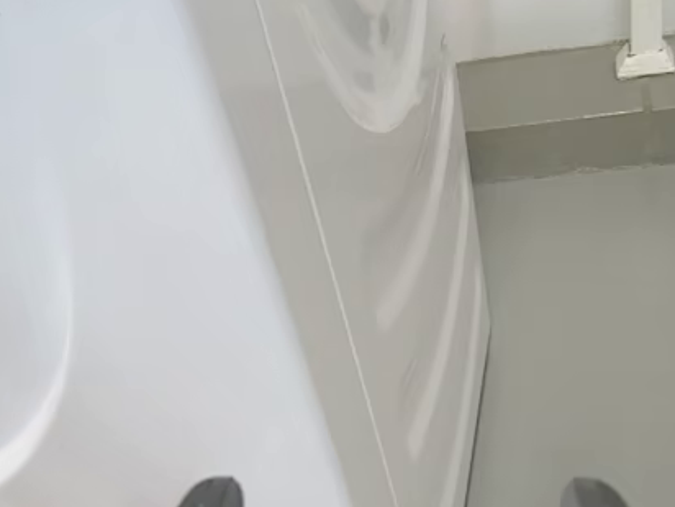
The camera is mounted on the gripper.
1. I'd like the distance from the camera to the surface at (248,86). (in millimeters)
The surface at (248,86) sits about 266 mm away.
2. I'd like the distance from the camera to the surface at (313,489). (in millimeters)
The surface at (313,489) sits about 334 mm away.
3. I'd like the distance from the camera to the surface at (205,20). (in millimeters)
The surface at (205,20) sits about 244 mm away.
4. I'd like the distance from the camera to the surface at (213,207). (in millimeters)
The surface at (213,207) sits about 266 mm away.
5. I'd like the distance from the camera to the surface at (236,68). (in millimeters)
The surface at (236,68) sits about 261 mm away.
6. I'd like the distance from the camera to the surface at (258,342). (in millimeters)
The surface at (258,342) sits about 294 mm away.
